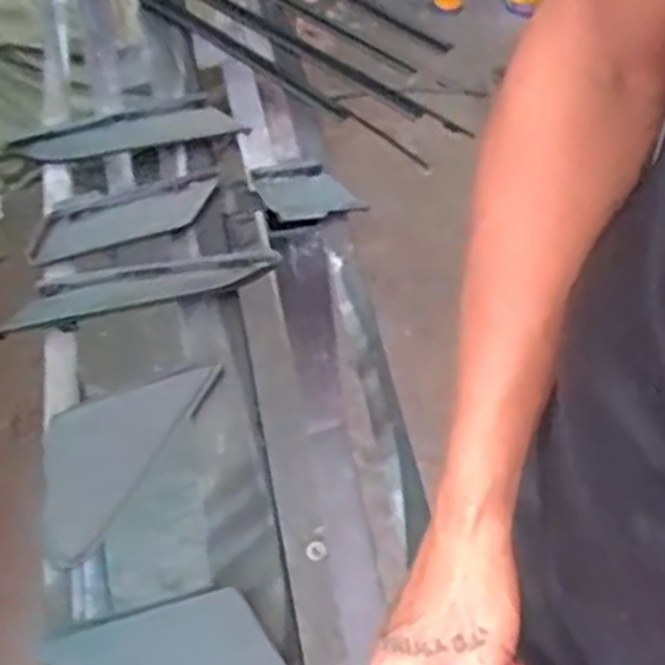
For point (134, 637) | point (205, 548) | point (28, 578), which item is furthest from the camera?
point (28, 578)

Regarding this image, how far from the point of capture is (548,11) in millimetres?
402

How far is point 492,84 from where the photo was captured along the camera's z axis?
1.980 m

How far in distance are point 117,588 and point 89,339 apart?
20.1 centimetres

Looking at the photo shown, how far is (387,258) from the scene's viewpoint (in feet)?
5.470

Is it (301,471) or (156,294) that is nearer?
(156,294)

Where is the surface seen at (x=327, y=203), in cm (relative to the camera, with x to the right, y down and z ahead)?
(-0.4, -11.1, 77.3)

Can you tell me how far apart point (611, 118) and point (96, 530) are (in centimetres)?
43.1

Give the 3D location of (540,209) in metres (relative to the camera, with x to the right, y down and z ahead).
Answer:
(0.098, -0.058, 0.419)

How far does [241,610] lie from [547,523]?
0.729 feet

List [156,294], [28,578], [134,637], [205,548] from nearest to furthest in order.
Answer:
1. [134,637]
2. [205,548]
3. [156,294]
4. [28,578]

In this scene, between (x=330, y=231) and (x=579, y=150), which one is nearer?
(x=579, y=150)

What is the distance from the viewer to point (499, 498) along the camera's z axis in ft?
1.432

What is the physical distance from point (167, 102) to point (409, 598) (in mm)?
566

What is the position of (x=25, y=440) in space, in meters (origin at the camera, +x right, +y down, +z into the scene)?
(-0.494, 0.174, 1.457)

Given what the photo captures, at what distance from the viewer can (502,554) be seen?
43.6 centimetres

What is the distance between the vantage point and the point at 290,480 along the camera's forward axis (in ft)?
4.585

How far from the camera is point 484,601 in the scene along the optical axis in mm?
434

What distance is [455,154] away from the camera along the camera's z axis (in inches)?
69.71

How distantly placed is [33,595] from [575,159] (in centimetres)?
121.4

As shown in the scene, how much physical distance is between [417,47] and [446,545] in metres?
1.655

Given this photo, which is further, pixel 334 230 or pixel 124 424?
pixel 334 230

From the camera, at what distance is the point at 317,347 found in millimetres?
955
